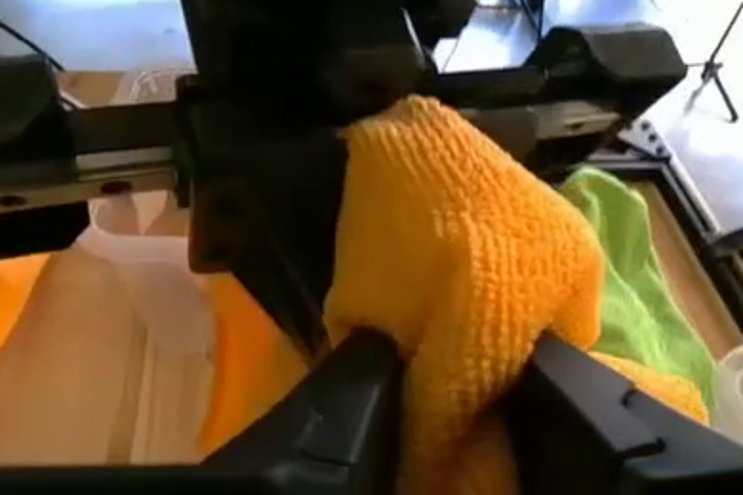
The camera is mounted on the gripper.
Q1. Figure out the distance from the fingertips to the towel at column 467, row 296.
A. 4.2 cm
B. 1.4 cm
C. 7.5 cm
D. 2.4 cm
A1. D

